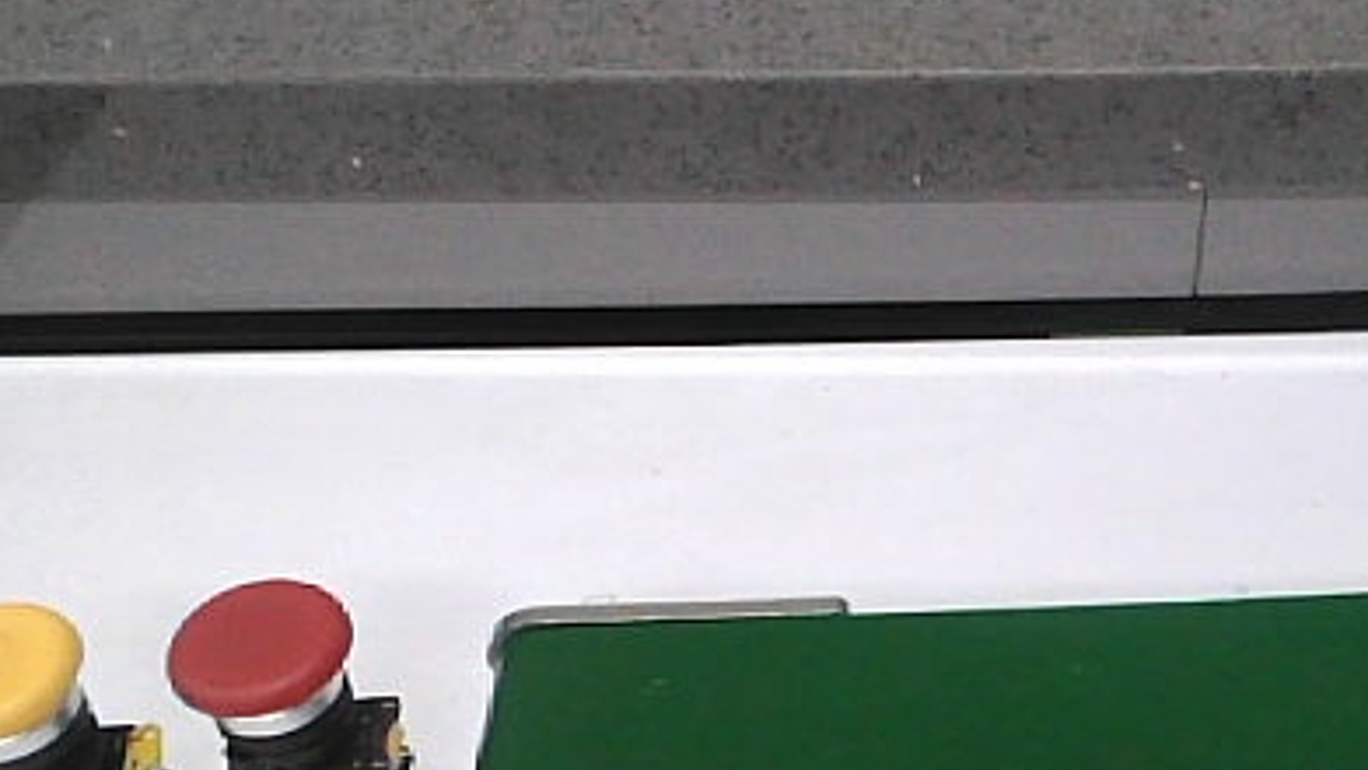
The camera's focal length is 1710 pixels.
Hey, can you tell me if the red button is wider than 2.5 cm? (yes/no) Yes.
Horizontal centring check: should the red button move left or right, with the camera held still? right
